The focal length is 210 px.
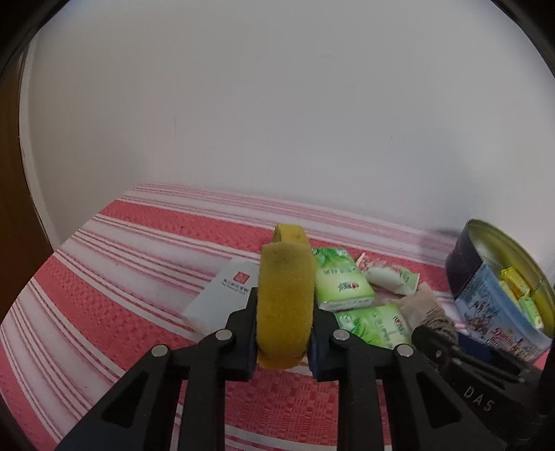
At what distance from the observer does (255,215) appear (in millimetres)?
308

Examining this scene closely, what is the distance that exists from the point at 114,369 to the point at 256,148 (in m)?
0.353

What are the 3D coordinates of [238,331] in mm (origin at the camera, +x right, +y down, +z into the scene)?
(-16, 38, 82)

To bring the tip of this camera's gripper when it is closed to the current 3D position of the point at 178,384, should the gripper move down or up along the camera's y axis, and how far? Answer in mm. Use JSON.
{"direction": "down", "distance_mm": 22}

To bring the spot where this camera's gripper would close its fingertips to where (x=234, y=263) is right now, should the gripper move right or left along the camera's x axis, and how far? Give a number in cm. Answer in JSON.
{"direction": "left", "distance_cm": 4.1}

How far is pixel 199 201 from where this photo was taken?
331 mm

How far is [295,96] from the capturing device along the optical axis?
0.272 metres

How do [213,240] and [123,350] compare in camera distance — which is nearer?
[123,350]

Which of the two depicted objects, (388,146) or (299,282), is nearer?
(299,282)

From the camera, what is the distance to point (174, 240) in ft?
0.806

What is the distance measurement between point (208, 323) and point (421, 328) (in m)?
0.160

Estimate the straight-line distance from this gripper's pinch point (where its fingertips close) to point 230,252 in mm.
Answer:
121

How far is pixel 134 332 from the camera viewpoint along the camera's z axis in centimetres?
14.0

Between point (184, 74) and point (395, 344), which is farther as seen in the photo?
point (184, 74)

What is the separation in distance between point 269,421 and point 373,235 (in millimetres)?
269

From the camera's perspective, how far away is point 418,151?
0.268 m

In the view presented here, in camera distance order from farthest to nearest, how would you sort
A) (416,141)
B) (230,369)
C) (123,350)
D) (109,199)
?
(109,199) > (416,141) > (123,350) > (230,369)

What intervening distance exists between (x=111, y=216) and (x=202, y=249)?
0.203 meters

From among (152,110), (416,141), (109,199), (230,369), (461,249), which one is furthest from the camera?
(109,199)

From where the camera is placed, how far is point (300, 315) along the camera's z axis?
0.267ft

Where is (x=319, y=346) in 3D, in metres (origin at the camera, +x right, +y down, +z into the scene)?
(0.016, 0.041, 0.074)

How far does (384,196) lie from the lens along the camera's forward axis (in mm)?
330

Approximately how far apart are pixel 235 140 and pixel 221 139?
26 millimetres

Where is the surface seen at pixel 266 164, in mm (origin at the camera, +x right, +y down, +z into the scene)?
(-19, -125, 348)

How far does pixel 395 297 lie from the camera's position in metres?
0.191

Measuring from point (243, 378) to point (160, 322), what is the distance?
126mm

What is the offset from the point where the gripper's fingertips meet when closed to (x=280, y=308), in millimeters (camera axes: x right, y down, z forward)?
(1, -7, -49)
